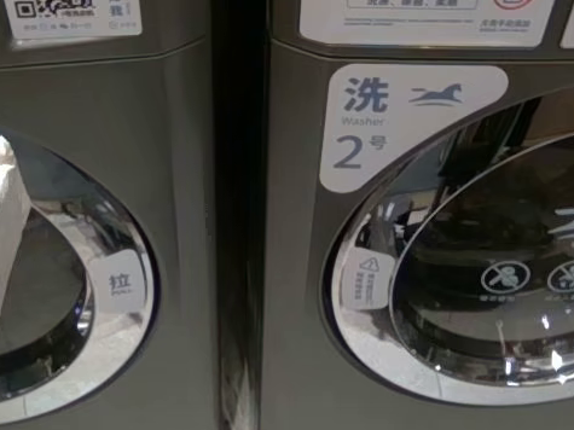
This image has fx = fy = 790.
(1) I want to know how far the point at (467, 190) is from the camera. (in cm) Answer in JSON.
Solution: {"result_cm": 77.9}
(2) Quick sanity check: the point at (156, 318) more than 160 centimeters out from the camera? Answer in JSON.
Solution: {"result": false}
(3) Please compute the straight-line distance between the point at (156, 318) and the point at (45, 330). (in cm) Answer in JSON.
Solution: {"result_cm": 12.5}
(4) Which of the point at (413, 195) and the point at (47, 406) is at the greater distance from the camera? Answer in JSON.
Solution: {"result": "point at (47, 406)"}
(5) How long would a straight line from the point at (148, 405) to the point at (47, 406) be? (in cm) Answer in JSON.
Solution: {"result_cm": 12.7}
